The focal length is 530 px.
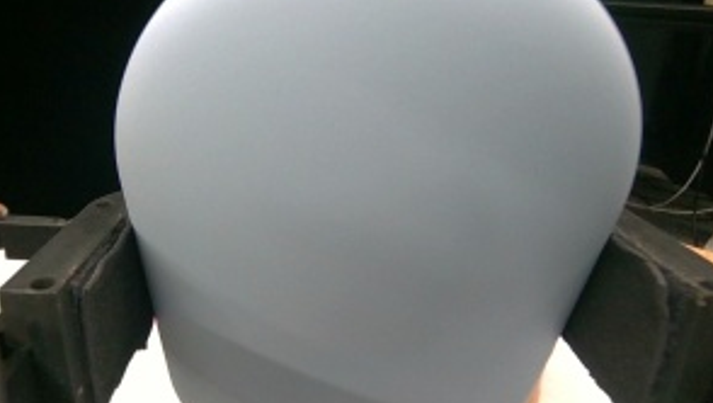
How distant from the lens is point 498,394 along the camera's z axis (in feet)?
0.297

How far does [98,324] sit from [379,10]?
57mm

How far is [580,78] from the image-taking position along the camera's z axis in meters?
0.069

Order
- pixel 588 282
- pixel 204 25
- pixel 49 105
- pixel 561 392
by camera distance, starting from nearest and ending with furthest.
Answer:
pixel 204 25
pixel 588 282
pixel 561 392
pixel 49 105

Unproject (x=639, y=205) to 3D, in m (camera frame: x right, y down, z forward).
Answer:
(0.909, 0.012, 1.802)

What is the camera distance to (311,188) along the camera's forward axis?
0.232ft

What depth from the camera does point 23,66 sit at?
979 mm

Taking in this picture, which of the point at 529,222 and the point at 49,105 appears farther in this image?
the point at 49,105

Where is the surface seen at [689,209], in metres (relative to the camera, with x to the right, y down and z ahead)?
(1.031, 0.027, 1.742)

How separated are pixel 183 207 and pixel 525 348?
2.29 inches

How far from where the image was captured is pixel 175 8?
6.7cm

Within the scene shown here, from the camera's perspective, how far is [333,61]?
0.065 metres

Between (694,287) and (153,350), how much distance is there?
1.099ft

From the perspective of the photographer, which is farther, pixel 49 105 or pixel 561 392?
pixel 49 105

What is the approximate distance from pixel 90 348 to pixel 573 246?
0.070m

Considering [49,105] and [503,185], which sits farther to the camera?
[49,105]

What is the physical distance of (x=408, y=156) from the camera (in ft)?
0.227

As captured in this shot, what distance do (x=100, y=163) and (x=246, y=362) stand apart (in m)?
1.254

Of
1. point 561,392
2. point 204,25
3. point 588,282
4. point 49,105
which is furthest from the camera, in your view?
point 49,105

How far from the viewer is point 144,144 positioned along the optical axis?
73mm

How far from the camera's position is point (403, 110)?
0.221 feet

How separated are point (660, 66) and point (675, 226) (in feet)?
1.673

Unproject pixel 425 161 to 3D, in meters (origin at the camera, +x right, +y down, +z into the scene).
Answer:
(0.009, -0.005, 0.069)
